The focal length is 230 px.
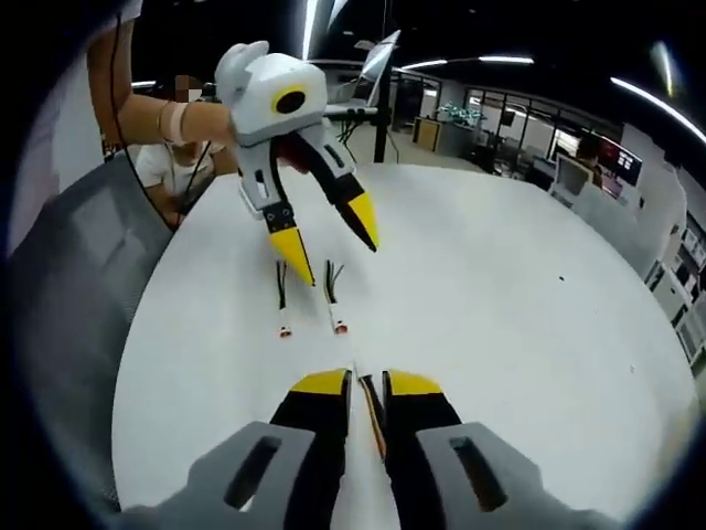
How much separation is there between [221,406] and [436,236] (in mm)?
325

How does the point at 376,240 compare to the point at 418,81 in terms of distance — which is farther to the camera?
the point at 418,81

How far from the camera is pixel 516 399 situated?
0.142 metres

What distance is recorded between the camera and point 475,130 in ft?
12.925

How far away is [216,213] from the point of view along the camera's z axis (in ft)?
1.096

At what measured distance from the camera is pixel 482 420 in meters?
0.132

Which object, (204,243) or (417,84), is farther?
(417,84)

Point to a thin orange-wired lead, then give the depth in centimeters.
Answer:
(375, 425), 13.0 centimeters

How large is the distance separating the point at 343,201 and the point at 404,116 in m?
5.664

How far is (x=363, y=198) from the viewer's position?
19.0 cm

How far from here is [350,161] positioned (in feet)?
0.616

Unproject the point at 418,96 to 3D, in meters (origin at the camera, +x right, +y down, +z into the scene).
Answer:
(1.352, -4.003, 4.275)

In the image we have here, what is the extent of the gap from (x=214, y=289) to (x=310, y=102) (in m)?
0.202

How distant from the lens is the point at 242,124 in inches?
5.04

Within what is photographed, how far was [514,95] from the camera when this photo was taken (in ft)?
9.859

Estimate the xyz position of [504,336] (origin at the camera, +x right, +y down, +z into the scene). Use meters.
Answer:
(0.144, 0.069, 0.195)

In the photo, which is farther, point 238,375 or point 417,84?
point 417,84

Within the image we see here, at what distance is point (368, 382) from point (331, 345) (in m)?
0.045
